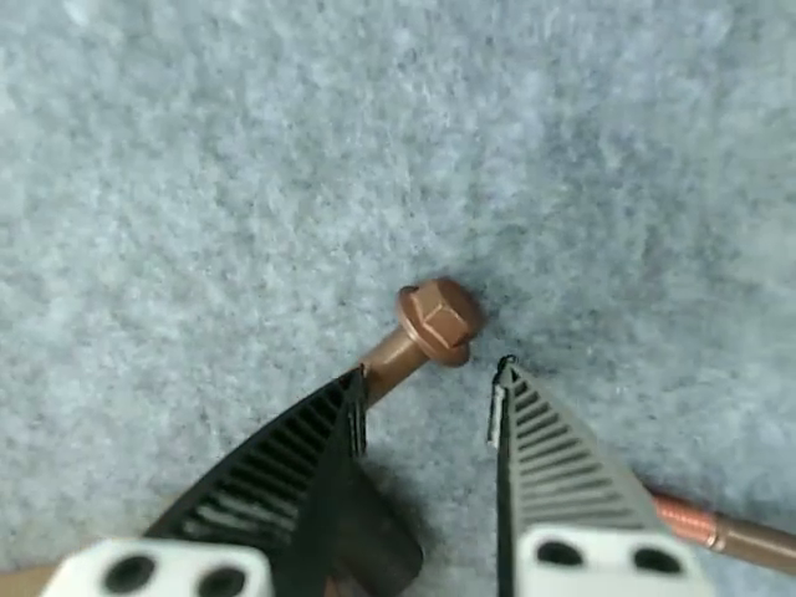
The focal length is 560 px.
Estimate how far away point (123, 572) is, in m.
0.07
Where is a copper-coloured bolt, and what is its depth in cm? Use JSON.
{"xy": [440, 317], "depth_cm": 11.0}
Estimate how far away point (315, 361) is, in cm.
13.2
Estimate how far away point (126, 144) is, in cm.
11.6
